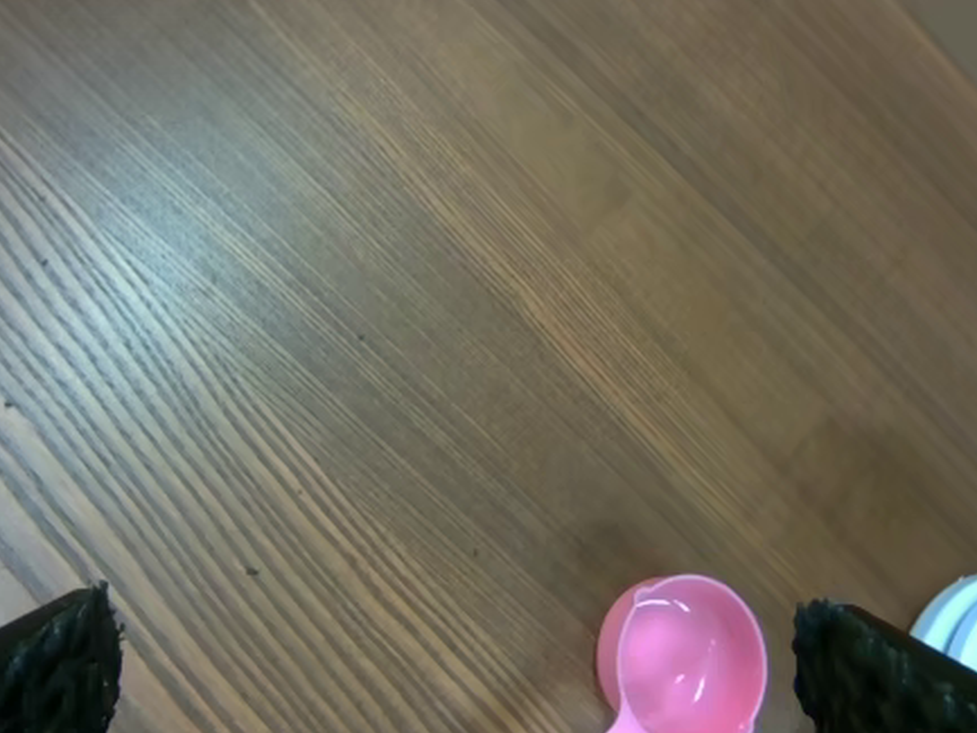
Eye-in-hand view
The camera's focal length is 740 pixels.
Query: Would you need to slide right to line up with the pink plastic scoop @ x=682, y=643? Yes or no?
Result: Yes.
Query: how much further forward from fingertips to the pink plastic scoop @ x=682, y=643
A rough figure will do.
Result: 7 in.
